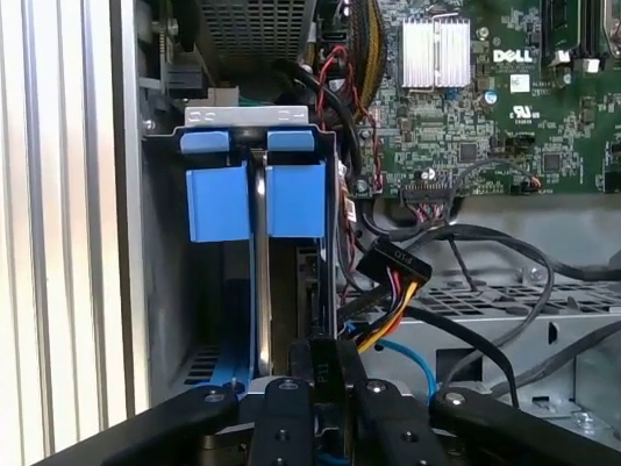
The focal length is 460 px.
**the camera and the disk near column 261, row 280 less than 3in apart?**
No.

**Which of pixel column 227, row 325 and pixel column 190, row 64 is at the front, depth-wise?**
pixel column 190, row 64

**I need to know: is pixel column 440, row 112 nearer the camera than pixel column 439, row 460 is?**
No.

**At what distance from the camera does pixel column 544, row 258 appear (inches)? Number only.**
12.4

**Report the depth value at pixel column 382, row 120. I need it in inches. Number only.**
12.0

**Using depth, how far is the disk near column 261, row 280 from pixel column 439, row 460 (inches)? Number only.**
4.0

